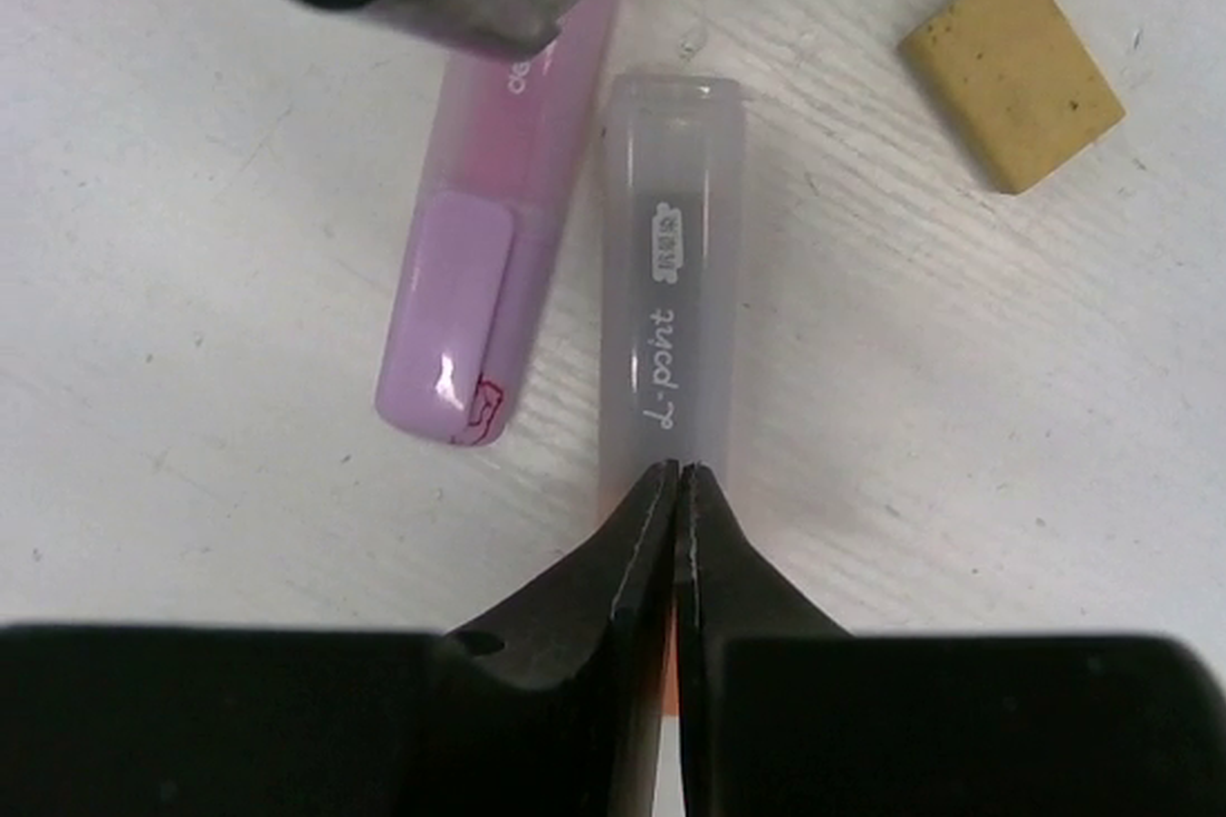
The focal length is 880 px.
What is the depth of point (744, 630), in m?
0.079
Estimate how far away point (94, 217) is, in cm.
15.8
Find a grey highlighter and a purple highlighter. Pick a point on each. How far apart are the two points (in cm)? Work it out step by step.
Grey highlighter: pixel (666, 286), depth: about 15.2 cm
Purple highlighter: pixel (492, 242), depth: about 14.3 cm
Difference across the image: about 2.9 cm
Depth difference = 15.2 - 14.3 = 0.9 cm
Total distance = sqrt(difference across the image^2 + depth difference^2) = sqrt(2.9^2 + 0.9^2) = 3.0 cm
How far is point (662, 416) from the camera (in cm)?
15.5
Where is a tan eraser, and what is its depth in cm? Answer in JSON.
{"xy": [1012, 103], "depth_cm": 14.1}
